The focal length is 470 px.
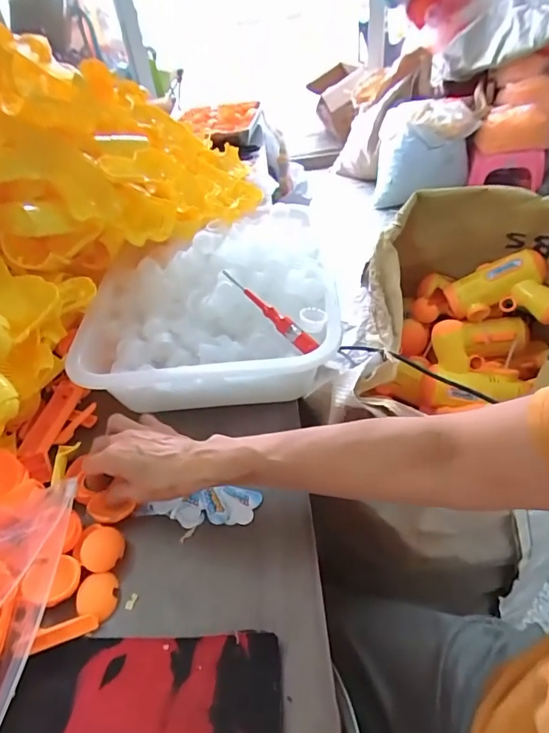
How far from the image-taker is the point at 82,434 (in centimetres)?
54.2

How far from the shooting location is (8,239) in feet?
1.756

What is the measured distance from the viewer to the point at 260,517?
437 millimetres

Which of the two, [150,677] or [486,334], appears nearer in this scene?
[150,677]

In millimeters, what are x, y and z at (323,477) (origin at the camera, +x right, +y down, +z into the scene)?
(39, 89, 375)

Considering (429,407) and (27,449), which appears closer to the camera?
(27,449)

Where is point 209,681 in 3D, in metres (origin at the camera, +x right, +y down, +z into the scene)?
(-0.047, 0.227, 0.338)

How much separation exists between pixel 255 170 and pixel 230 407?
0.672 m

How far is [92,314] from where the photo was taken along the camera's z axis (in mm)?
549

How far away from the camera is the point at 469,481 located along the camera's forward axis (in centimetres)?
33.1

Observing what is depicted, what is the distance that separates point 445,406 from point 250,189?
0.444m

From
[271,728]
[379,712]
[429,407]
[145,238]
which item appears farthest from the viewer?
[429,407]

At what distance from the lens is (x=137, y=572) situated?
0.410 m

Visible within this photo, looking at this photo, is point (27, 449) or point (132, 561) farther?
point (27, 449)

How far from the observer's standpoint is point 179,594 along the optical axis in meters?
0.388

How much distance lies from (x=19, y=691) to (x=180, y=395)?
28.1 cm

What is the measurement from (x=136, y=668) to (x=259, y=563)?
0.118m

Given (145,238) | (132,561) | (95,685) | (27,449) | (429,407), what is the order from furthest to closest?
(429,407), (145,238), (27,449), (132,561), (95,685)

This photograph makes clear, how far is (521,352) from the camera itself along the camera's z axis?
29.32 inches

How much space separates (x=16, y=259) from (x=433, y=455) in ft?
1.642

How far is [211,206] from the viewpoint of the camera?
643mm

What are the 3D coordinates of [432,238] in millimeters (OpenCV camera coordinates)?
(250, -202, 741)

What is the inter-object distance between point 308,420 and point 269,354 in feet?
0.312
